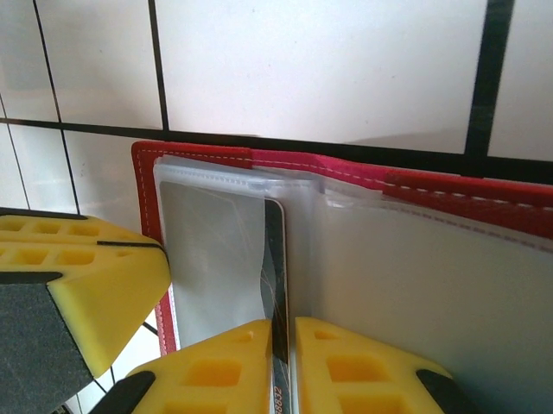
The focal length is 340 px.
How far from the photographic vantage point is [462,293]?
0.06 m

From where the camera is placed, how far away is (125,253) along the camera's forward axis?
4.50 inches

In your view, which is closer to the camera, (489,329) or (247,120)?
(489,329)

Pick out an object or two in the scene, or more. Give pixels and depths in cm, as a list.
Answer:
- dark credit card [276,260]: 8.8 cm

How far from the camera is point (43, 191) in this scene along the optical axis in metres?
0.23

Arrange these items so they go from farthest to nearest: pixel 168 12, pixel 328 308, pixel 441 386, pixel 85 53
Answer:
1. pixel 85 53
2. pixel 168 12
3. pixel 328 308
4. pixel 441 386

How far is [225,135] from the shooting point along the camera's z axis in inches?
4.09

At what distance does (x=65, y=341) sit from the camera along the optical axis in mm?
94

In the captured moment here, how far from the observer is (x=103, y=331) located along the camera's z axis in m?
0.10

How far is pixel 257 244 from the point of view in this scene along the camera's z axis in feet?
0.30

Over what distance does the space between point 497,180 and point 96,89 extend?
15.5cm

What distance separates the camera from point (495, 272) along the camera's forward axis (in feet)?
0.20

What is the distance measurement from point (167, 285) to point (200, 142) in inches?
2.14

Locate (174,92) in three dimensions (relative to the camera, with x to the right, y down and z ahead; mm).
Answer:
(-34, -40, 114)

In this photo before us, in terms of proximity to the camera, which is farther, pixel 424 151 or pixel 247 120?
pixel 247 120

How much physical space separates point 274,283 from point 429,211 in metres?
0.04

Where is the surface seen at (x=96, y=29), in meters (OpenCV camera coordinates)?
(-0.072, -0.073, 0.136)

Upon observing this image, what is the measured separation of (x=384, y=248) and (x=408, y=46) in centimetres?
4.0
